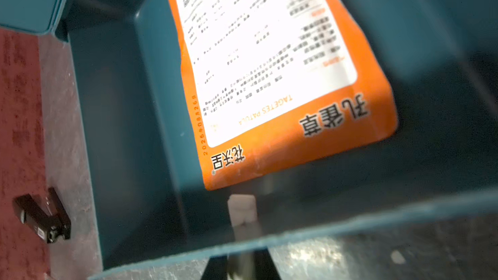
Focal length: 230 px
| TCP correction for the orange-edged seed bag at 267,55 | 0.014 metres right / 0.069 metres up |
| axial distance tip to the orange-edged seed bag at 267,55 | 0.055 metres |
